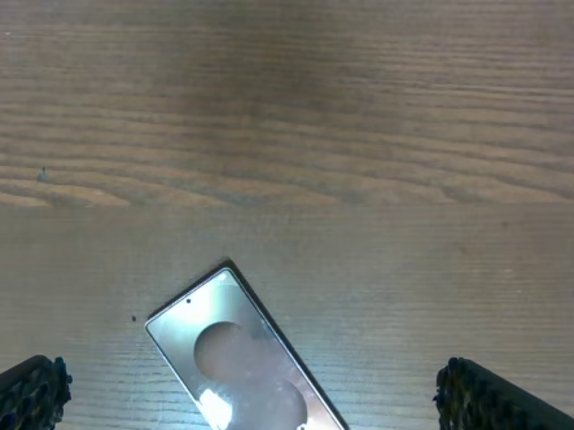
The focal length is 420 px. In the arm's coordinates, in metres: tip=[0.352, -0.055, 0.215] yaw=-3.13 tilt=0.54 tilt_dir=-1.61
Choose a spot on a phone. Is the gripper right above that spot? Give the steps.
Phone: at (263, 406)
Going straight down, the gripper lands at: (242, 303)
Error right in the image ≈ 0.017 m
Error up in the image ≈ -0.075 m
Image right, in the arm's axes = (cos(yaw), sin(yaw)) = (cos(-3.13), sin(-3.13)) = (-1.000, -0.012)
Image up, in the arm's axes = (-sin(yaw), cos(yaw)) = (0.012, -1.000)
Move = error right · image right + error up · image up = 0.017 · (-1.000, -0.012) + (-0.075) · (0.012, -1.000) = (-0.018, 0.075) m
Goal = tip + move = (0.352, -0.055) + (-0.018, 0.075) = (0.334, 0.020) m
Distance to move = √((-0.018)² + 0.075²) = 0.077 m
Lined up (within 0.02 m)? 0.077 ≥ 0.02, so no
